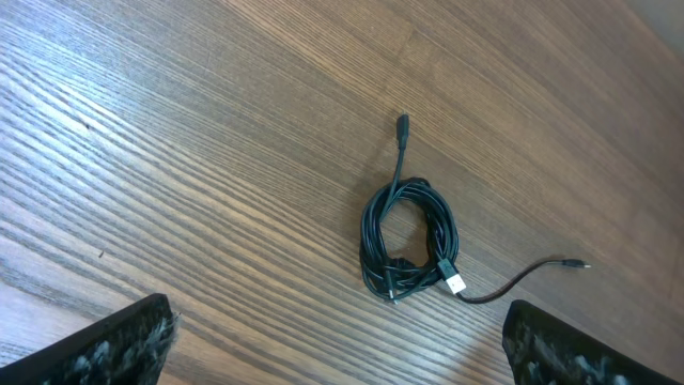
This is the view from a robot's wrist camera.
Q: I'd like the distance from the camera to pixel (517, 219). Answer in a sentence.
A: The camera sees pixel (517, 219) at a depth of 368 millimetres.
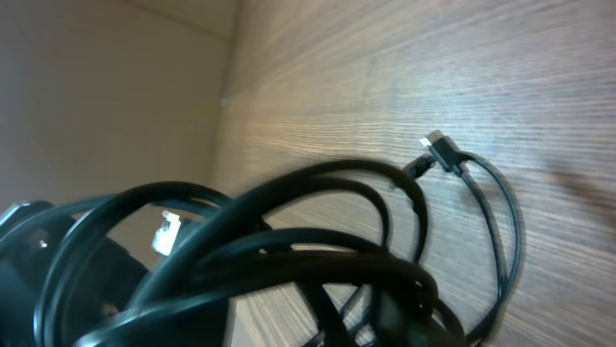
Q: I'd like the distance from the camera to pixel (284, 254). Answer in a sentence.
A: The camera sees pixel (284, 254) at a depth of 83 millimetres.
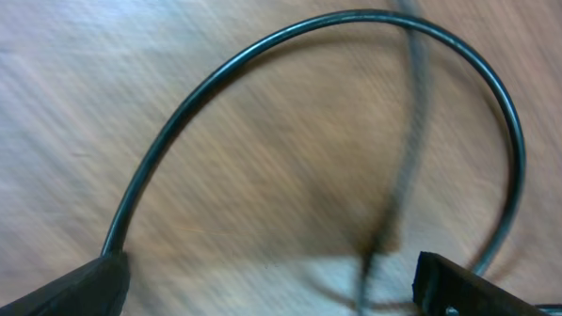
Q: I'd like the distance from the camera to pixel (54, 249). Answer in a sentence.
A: The camera sees pixel (54, 249) at a depth of 94 millimetres.
